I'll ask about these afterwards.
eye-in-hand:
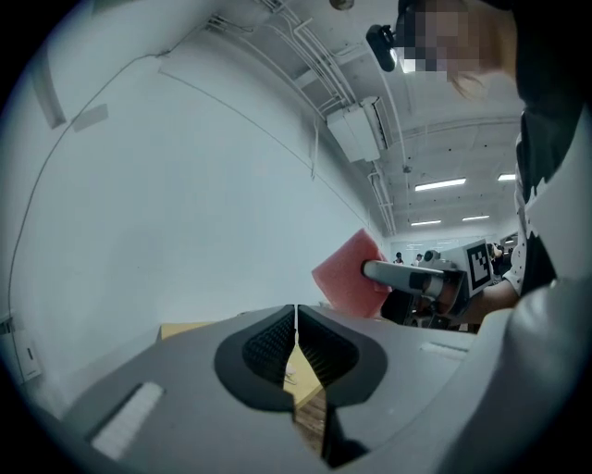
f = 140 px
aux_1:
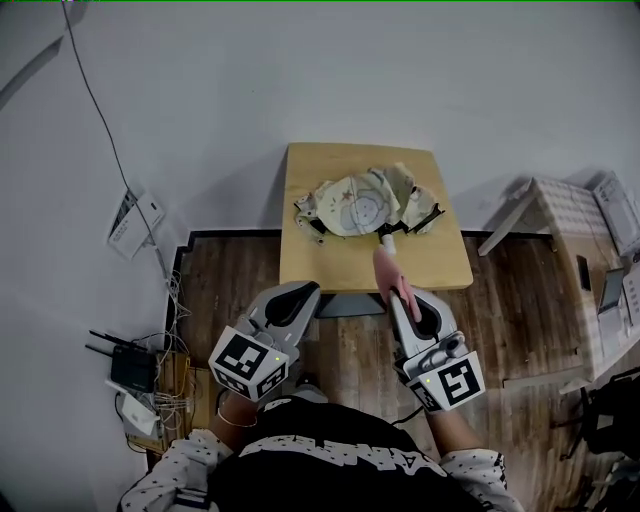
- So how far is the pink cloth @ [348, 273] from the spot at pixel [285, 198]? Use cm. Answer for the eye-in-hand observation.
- Approx. 102 centimetres
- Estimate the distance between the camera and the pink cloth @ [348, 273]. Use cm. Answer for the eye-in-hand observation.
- Approx. 18 centimetres
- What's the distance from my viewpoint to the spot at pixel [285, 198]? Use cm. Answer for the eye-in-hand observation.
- Approx. 112 centimetres
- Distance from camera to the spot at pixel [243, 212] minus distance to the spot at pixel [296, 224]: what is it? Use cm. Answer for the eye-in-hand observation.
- Approx. -36 centimetres
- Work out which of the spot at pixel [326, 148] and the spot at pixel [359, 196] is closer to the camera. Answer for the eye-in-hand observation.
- The spot at pixel [326, 148]
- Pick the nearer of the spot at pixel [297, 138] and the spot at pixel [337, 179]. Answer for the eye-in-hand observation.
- The spot at pixel [297, 138]
